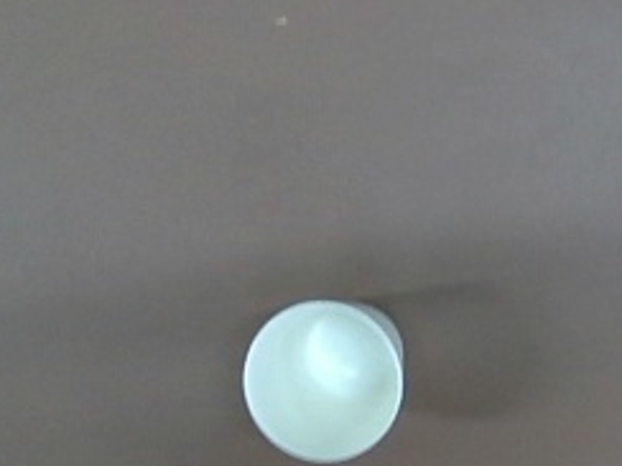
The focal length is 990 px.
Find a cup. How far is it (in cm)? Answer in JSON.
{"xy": [327, 357], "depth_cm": 52.9}
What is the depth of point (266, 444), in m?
0.559
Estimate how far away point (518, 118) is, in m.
0.527
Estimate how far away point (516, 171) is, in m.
0.530
